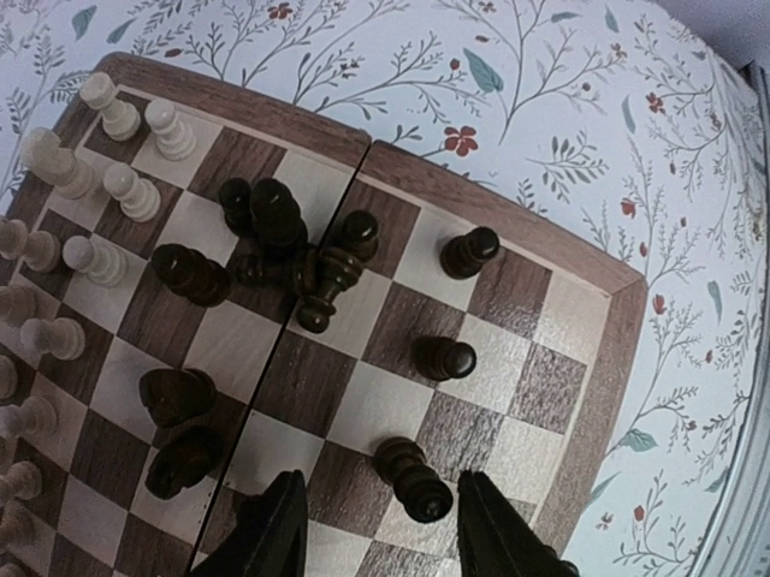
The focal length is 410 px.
Lateral offset, tool tip to the dark pawn at (426, 498)? Roughly is fine. 0.01 m to the right.
Relative to the gripper, how far over to the left or right is the board at (549, 315)? Roughly is fine. 0.07 m to the right.
